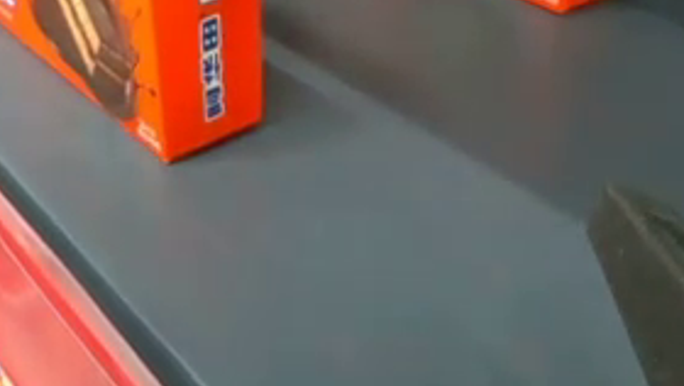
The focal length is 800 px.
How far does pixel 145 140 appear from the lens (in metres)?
0.275

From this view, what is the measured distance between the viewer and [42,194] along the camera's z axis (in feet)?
0.827

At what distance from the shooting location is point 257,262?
0.233 metres

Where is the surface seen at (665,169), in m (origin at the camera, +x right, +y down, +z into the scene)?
(0.105, -0.007, 0.278)

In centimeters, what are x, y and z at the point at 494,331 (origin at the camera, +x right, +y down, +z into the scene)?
(3.9, 3.6, 21.4)

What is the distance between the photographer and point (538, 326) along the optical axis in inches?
8.52

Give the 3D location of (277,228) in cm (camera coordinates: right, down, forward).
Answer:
(-2.0, 1.1, 24.5)

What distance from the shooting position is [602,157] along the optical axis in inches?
11.15

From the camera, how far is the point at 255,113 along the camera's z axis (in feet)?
0.937

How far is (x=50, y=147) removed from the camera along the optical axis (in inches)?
10.76

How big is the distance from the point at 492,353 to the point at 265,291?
0.063 m

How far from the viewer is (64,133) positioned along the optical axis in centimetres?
28.1

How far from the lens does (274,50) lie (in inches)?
13.35
